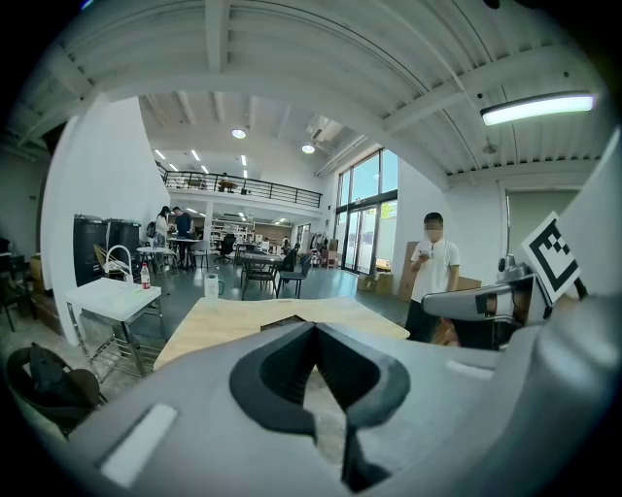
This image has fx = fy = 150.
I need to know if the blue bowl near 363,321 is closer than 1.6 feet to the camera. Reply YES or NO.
I can't find the blue bowl in this picture.
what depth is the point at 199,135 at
14.3 feet
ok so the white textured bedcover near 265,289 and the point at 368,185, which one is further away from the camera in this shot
I can't see the white textured bedcover here.
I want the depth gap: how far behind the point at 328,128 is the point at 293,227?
10.2 feet
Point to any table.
223,326
